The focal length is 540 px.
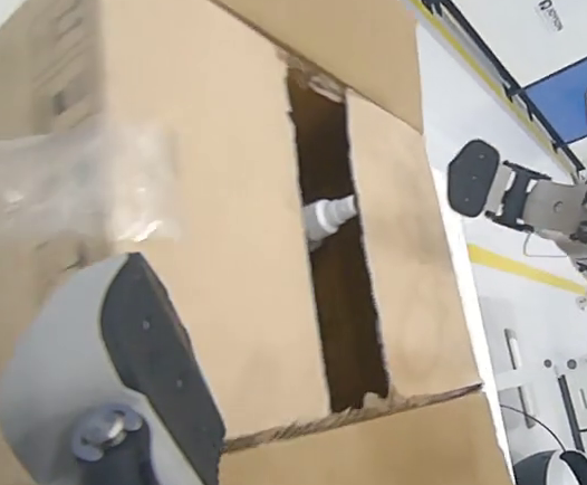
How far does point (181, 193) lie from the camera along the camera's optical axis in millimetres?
255

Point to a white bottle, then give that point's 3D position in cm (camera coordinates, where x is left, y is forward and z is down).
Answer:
[332, 215], at (-2.8, 38.4, -2.0)

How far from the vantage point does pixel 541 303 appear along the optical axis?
9.944ft

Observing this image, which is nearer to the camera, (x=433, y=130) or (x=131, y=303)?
(x=131, y=303)

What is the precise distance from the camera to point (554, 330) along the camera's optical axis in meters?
3.006

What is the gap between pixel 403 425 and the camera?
1.036 feet

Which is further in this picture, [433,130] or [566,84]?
[566,84]

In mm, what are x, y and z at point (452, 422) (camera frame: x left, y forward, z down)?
(-111, 360, 128)

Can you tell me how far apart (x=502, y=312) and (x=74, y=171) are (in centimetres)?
259.6

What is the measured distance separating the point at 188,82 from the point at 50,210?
0.086m

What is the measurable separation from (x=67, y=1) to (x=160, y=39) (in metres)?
0.042

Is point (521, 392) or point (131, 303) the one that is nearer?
point (131, 303)

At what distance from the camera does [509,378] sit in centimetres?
177.6

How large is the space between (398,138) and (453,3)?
311.3cm

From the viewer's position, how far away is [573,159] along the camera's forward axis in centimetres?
508.7

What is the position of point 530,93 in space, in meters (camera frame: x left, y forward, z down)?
(-1.824, 3.921, -1.177)

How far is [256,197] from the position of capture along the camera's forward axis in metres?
0.294

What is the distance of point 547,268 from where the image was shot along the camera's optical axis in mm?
3319
